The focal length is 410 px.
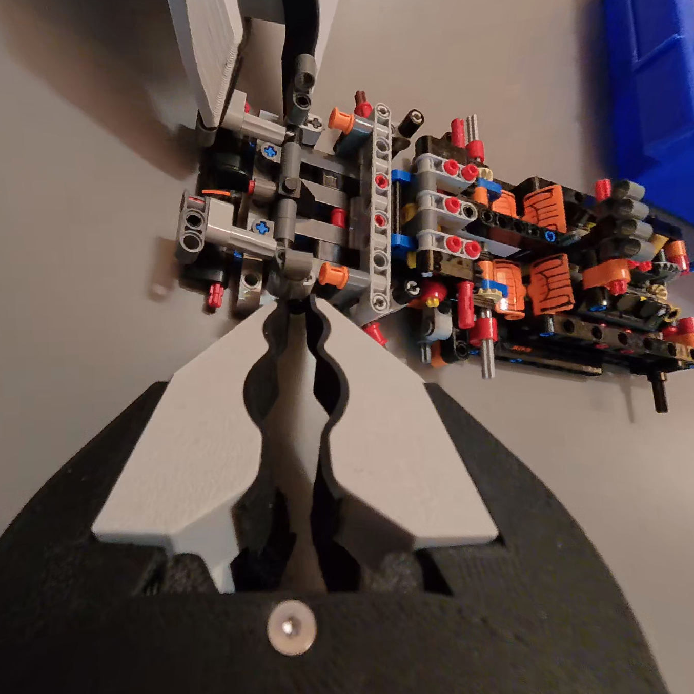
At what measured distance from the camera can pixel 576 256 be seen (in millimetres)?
183

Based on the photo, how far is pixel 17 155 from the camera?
0.405 feet

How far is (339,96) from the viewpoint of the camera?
0.634 ft

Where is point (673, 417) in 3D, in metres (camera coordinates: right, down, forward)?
(0.166, 0.037, 0.241)

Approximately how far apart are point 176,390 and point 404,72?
21.0 cm

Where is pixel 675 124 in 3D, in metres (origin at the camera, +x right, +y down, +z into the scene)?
(0.162, -0.113, 0.231)

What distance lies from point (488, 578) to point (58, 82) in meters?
0.193

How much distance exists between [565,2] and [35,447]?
0.410 meters

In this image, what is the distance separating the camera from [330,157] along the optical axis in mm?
165

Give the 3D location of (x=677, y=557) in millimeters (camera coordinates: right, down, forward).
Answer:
(149, 97, 215)

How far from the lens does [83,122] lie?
0.446ft

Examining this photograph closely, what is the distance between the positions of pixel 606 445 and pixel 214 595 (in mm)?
213

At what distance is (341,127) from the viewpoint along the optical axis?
157mm

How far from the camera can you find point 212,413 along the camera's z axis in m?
0.083

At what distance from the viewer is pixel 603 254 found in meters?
0.171

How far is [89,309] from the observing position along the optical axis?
0.404 ft

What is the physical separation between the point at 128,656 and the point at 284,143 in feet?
0.506
